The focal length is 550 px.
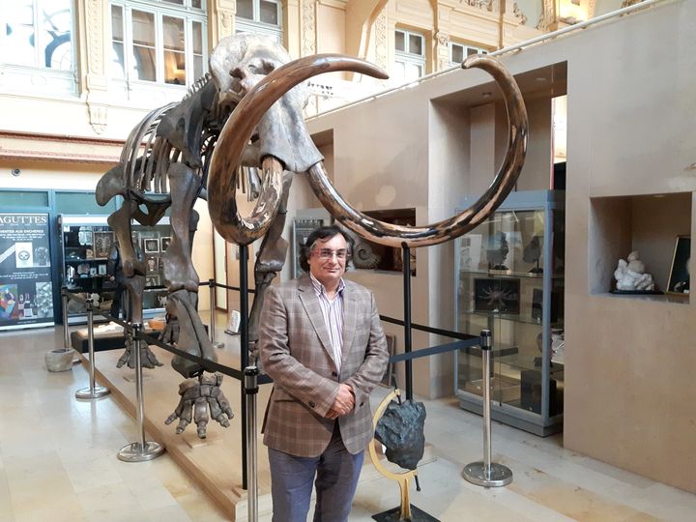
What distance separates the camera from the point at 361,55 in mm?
11266

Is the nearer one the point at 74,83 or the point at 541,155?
the point at 541,155

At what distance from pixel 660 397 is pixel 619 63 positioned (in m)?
2.17

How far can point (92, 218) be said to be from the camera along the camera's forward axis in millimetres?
9680

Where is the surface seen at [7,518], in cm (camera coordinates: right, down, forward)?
(-193, 146, 311)

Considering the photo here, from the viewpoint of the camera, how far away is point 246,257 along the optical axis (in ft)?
9.73

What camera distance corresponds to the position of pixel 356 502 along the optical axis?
10.7ft

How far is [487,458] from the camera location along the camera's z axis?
11.8 feet

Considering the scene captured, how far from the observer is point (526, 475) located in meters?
3.64

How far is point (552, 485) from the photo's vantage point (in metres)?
3.48

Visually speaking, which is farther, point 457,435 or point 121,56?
point 121,56

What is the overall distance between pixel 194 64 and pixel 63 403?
772cm

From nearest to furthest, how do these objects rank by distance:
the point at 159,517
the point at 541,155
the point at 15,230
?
the point at 159,517, the point at 541,155, the point at 15,230

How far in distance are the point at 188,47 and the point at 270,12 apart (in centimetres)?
192

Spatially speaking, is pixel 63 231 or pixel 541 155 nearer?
pixel 541 155

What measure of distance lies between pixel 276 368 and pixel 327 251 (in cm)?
48

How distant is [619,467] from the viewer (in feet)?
12.2

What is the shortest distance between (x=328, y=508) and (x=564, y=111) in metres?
12.1

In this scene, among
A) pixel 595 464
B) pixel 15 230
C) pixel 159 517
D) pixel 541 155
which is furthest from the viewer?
pixel 15 230

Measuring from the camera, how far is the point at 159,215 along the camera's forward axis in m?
5.54

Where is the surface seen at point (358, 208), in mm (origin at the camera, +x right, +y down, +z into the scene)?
(109, -567, 5914)

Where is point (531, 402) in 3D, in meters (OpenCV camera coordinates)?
(1.47, 1.13, 4.41)

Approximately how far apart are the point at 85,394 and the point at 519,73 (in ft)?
15.7
